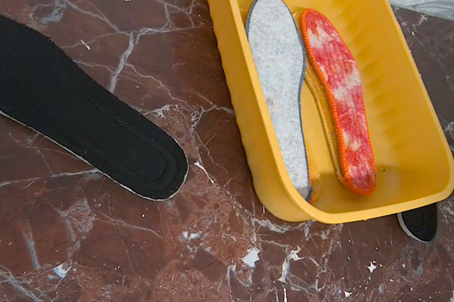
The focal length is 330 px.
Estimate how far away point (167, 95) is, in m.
0.35
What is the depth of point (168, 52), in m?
0.37
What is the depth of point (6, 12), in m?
0.32
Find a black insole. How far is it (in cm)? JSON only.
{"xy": [19, 70], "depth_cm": 29.2}
